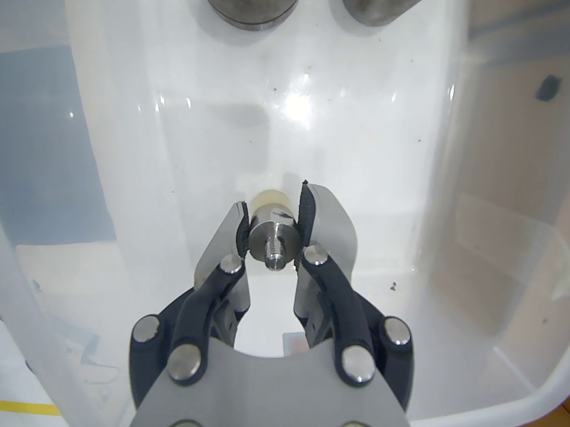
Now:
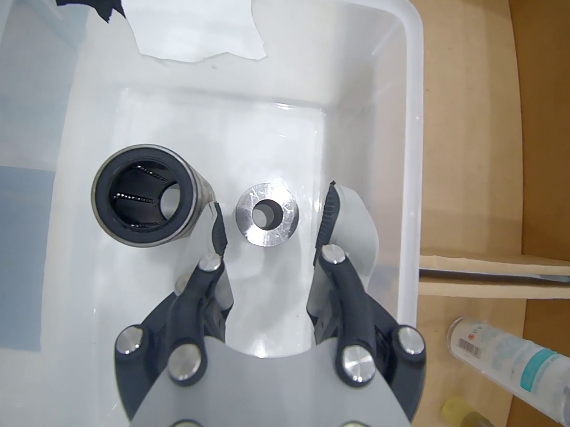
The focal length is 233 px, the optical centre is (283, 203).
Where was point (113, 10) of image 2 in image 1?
out of view
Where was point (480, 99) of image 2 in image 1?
out of view
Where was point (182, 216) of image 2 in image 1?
moved
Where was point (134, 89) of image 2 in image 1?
out of view
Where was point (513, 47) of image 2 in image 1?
out of view
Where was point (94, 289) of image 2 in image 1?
[155, 123]
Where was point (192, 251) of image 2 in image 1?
moved
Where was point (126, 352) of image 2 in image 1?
on the gripper
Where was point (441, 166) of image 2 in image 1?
out of view
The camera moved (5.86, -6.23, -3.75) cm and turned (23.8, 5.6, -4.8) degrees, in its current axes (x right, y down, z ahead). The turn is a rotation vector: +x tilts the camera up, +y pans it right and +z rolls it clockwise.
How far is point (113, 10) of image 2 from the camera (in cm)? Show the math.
Same point in image 1: out of view, so can't triangulate
Depth ≈ 11.1 cm
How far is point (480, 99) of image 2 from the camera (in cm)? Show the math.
Same point in image 1: out of view, so can't triangulate
Depth ≈ 21.9 cm
